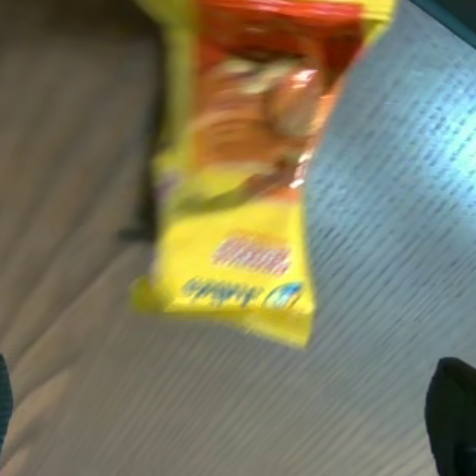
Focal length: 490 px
Input: side-to-side offset of the yellow packet at <268, 20> from fingertips
Output: Around 1.4 cm right.
Input: After going 3 cm forward, am I still short of the yellow packet at <268, 20>?
Output: yes
